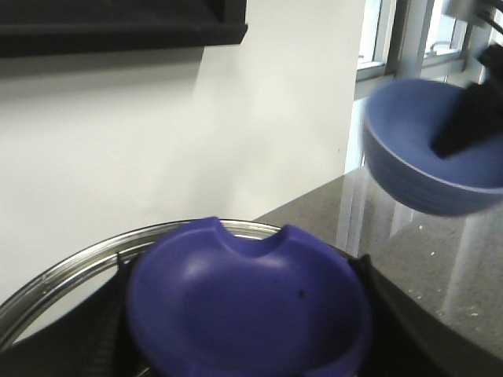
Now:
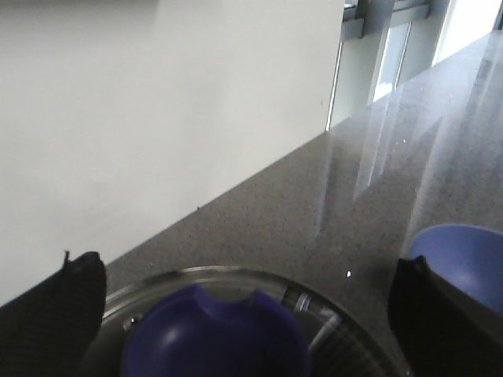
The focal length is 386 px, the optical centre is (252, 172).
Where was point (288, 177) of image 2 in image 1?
[303, 214]
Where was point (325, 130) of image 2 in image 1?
[344, 175]
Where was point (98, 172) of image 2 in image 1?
[144, 200]
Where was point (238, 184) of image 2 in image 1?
[259, 218]
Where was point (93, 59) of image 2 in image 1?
[146, 116]
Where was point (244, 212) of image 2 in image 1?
hidden
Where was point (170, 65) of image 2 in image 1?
[203, 120]
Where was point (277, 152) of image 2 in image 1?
[296, 192]
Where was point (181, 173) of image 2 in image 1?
[209, 206]
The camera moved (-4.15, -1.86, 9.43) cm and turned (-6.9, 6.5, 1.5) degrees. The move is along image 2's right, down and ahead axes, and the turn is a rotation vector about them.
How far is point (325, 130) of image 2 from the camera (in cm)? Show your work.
Same point in image 1: (344, 175)
Lens distortion: small
Without the rotation = (344, 175) rotated by (6.9, -6.5, -1.5) degrees = (299, 127)
Shift in x = 299 - 325 = -26 px
Pixels from centre = 299 - 252 = 47 px
Depth = (focal length · move right - pixels from centre · move ahead) / shift = (386 · (-4.15) - 47 · 9.43) / (-26) = (-1601.9 - 443.21) / (-26) = -2045.11 / (-26) = 78.7 cm
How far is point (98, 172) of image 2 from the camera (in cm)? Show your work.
Same point in image 1: (144, 200)
Lens distortion: small
Without the rotation = (144, 200) rotated by (6.9, -6.5, -1.5) degrees = (95, 157)
Shift in y = 157 - 172 = -15 px
Pixels from centre = 157 - 172 = -15 px
Depth = (focal length · move down - pixels from centre · move ahead) / shift = (386 · (-1.86) - (-15) · 9.43) / (-15) = (-717.96 - (-141.45)) / (-15) = -576.51 / (-15) = 38.4 cm
